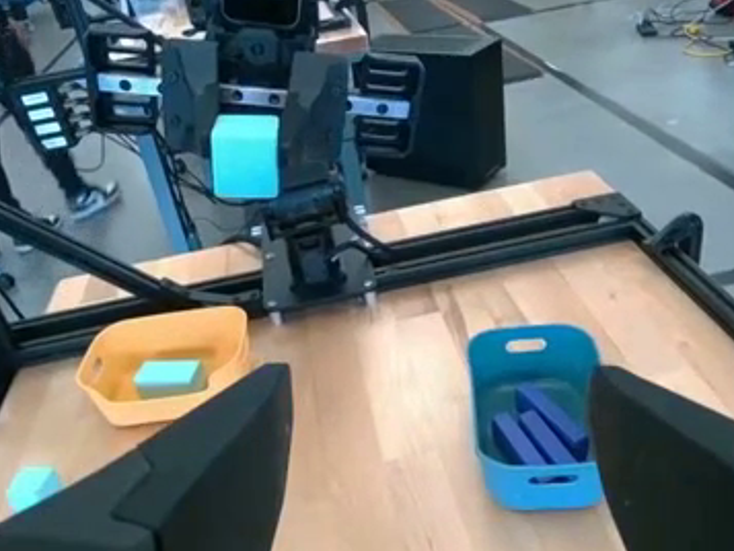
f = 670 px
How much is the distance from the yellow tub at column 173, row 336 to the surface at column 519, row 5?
527.3 cm
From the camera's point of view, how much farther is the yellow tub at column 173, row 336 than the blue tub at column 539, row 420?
14.2 cm
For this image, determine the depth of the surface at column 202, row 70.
36.0 cm
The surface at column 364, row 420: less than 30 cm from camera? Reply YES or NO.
NO
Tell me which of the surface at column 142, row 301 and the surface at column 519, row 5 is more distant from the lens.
The surface at column 519, row 5
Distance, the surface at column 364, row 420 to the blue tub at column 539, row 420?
15.4 cm
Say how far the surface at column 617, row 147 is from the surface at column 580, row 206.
236.6 cm
